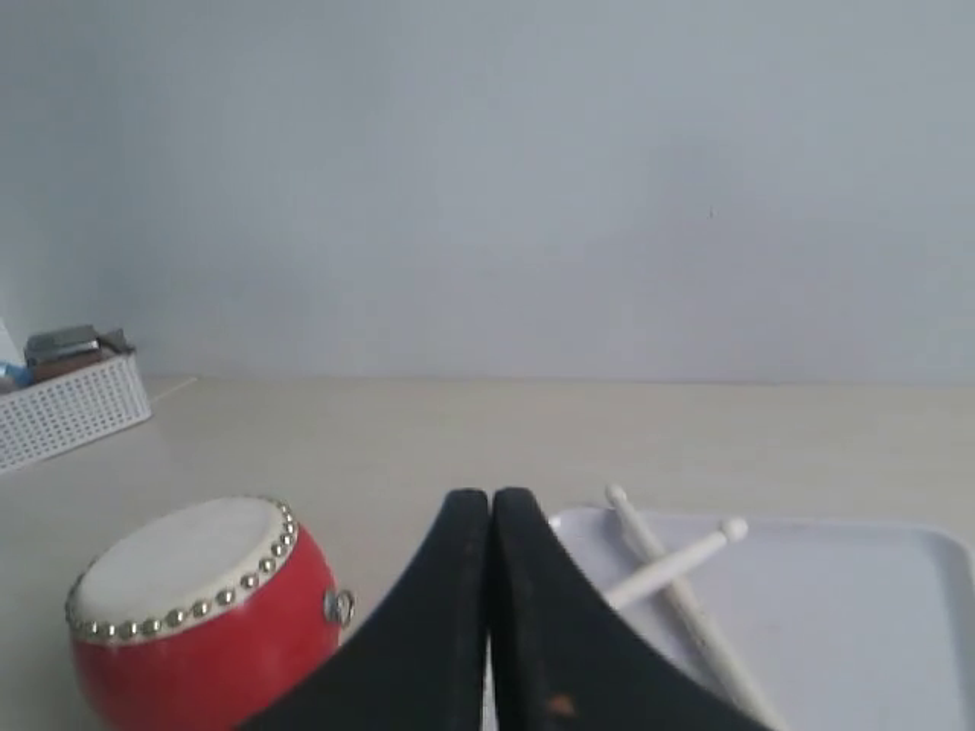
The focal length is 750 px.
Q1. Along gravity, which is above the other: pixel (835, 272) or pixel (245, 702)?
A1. pixel (835, 272)

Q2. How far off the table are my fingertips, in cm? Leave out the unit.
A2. 24.2

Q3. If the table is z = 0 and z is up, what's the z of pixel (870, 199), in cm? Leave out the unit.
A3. 15.9

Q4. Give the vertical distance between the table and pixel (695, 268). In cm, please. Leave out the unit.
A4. 11.3

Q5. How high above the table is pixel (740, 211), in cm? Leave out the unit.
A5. 16.1

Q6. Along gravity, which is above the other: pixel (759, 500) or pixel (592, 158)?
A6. pixel (592, 158)

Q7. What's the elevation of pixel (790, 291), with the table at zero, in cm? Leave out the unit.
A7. 8.7

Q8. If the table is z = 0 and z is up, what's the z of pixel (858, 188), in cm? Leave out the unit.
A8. 16.9

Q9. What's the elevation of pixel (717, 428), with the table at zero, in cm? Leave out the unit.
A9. 0.0

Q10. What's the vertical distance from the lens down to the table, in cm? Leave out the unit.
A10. 31.2

